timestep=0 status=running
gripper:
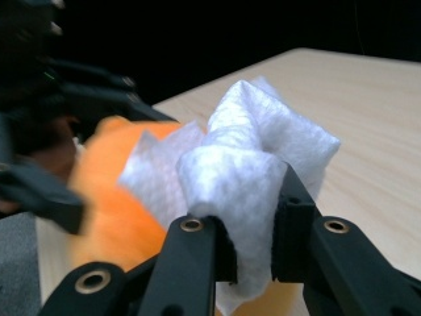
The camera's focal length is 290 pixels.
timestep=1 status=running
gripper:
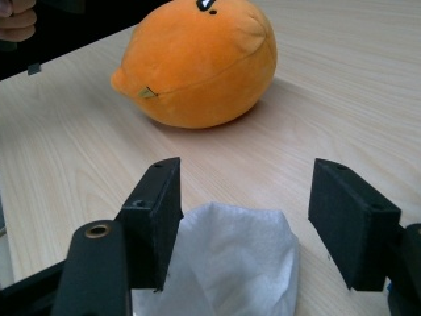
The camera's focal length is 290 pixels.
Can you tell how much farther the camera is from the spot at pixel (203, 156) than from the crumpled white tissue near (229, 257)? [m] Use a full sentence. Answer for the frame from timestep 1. From the viewpoint, the spot at pixel (203, 156) is farther than the crumpled white tissue near (229, 257) by approximately 0.111 m.
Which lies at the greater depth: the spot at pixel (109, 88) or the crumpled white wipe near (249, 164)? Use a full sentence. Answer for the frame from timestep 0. From the camera's viewpoint, the farther of the spot at pixel (109, 88) and the crumpled white wipe near (249, 164) is the spot at pixel (109, 88).
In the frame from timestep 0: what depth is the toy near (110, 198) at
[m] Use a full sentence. Measured from the camera, the toy near (110, 198) is 0.110 m away.
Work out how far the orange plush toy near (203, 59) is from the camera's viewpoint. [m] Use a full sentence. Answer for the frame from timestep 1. From the lens, the orange plush toy near (203, 59) is about 0.218 m away.
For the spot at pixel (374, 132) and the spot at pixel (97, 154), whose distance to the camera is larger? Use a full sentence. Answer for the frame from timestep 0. Of the two, the spot at pixel (374, 132) and the spot at pixel (97, 154), the farther is the spot at pixel (374, 132).
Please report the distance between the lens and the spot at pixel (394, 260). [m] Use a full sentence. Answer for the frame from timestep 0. The image puts the spot at pixel (394, 260) at a depth of 0.198 m.
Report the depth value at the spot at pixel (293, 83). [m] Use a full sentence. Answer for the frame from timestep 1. Relative to the camera, the spot at pixel (293, 83) sits at a depth of 0.310 m.
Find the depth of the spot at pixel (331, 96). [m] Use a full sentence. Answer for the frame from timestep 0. From where the picture was taken, the spot at pixel (331, 96) is about 0.434 m away.
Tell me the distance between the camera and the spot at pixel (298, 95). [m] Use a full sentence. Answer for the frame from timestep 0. The camera sees the spot at pixel (298, 95) at a depth of 0.461 m.
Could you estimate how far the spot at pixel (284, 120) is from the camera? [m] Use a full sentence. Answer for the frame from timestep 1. The distance between the camera and the spot at pixel (284, 120) comes out to 0.267 m.
